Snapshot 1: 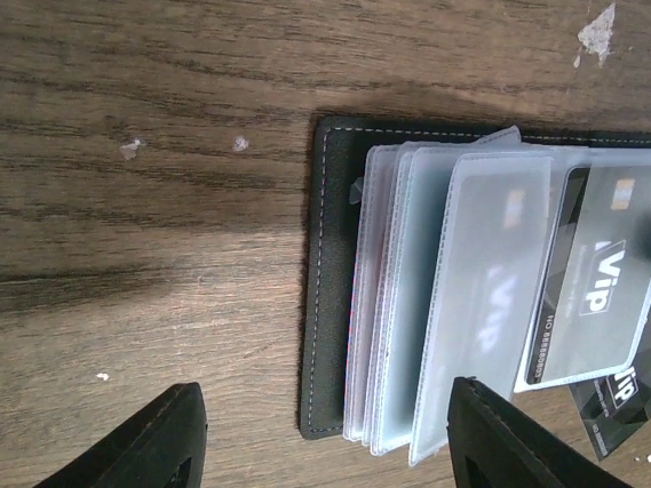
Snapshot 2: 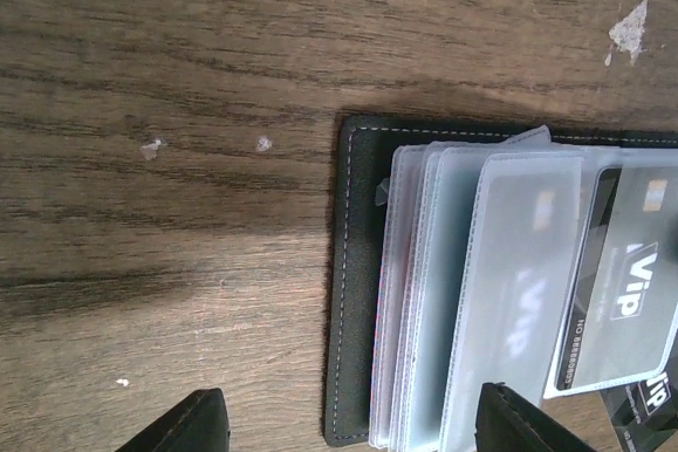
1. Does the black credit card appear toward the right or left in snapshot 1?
Right.
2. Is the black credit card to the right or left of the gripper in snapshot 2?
Right.
